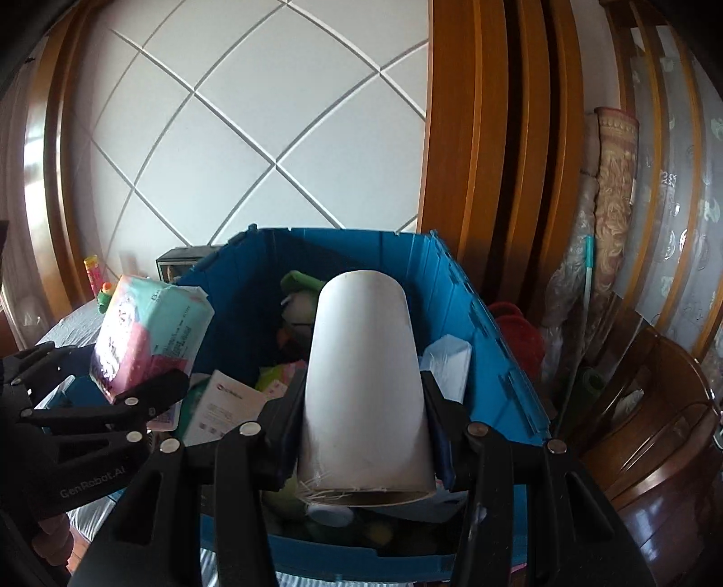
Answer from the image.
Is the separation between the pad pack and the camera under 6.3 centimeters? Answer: no
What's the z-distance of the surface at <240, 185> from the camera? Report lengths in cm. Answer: 75.2 centimeters
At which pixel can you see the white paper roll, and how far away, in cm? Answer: <364, 384>, 8.9 centimeters
